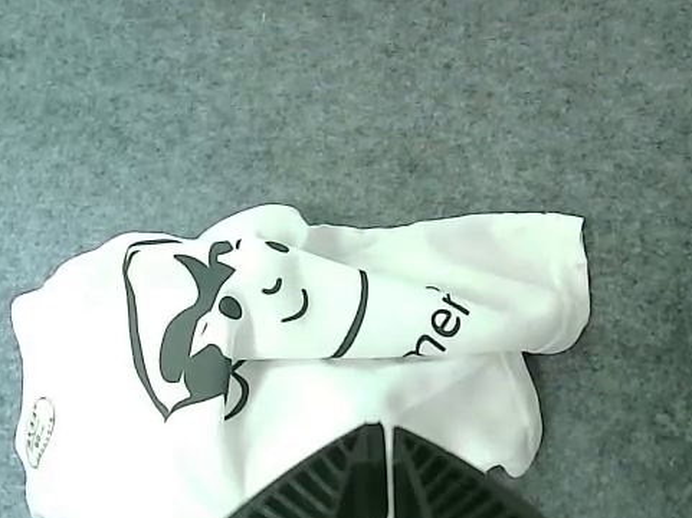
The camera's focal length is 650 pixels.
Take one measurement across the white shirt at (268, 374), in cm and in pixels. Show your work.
Physical span ≈ 26.2 cm
Edges: (24, 465), (586, 256)
Span in pixels = sqrt((586 - 24)^2 + (465 - 256)^2) = 600 px
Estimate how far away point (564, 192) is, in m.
0.323
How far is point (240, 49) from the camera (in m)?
0.366
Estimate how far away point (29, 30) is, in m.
0.389
